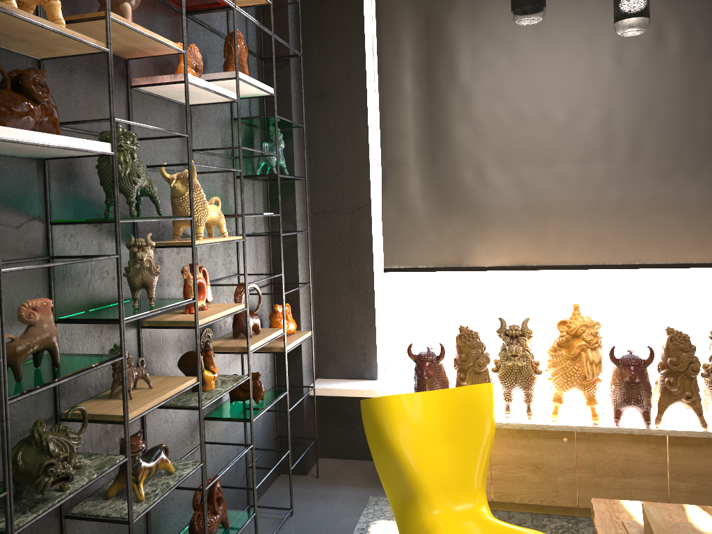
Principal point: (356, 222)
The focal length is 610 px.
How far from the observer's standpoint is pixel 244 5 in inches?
137

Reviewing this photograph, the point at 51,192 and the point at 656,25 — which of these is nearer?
the point at 51,192

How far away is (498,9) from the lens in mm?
3951

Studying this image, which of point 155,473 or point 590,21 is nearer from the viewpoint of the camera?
point 155,473

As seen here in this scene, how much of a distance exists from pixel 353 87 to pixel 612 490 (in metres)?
2.88

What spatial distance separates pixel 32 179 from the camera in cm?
203

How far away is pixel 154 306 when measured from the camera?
232 centimetres

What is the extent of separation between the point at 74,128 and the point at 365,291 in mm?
2400

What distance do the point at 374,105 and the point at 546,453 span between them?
8.24 ft

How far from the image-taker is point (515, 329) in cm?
335

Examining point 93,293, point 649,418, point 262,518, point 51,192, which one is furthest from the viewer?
point 262,518

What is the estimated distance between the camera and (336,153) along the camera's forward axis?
4.24 meters

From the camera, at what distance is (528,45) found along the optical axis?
392 centimetres

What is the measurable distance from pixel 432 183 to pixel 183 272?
6.41ft

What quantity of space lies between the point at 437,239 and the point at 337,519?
1.80 metres

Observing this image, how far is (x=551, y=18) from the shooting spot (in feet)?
12.8

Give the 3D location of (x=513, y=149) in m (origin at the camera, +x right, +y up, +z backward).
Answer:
(1.01, 0.47, -3.95)

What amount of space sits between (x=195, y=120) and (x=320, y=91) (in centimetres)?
134

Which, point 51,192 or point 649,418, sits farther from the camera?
point 649,418

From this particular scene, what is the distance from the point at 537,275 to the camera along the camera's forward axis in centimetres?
421

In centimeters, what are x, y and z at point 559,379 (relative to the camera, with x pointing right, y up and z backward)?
(109, -85, -331)

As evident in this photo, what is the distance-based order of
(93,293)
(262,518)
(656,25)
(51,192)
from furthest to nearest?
(656,25)
(262,518)
(93,293)
(51,192)

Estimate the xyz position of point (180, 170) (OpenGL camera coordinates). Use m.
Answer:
(-0.84, 0.25, -2.95)
